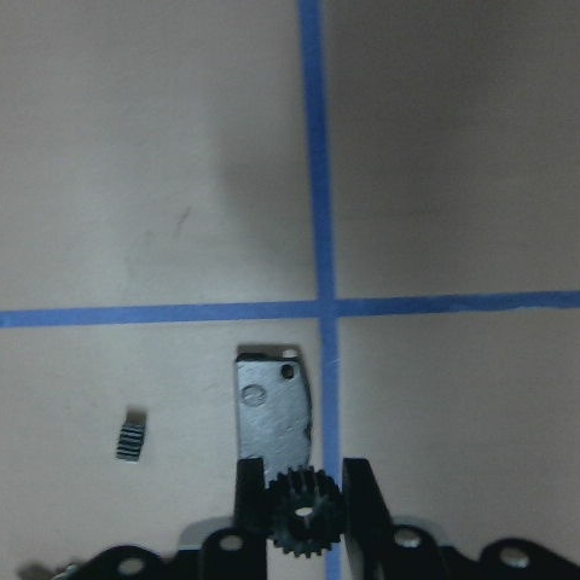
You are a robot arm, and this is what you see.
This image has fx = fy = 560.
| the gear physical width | 1.8 cm. |
